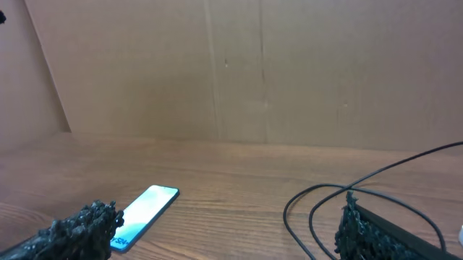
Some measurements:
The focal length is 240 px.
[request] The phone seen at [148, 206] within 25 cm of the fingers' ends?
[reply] nope
